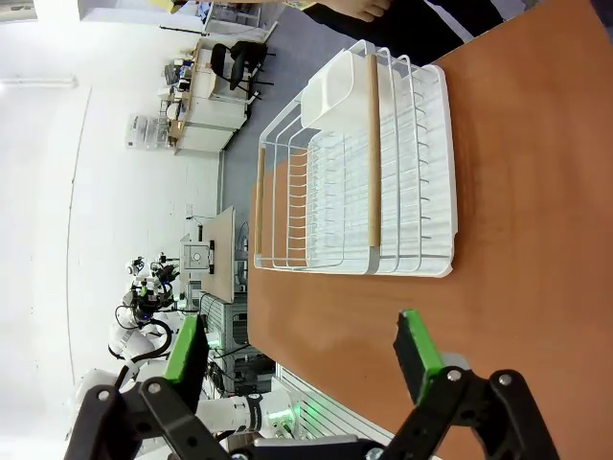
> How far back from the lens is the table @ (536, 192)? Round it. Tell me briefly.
Depth: 1 ft.
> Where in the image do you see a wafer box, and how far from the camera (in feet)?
This image doesn't seem to have a wafer box in it.
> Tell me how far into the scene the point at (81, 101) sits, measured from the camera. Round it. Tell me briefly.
10 ft or so.
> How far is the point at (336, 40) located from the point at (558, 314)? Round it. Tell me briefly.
My estimate is 7 ft.
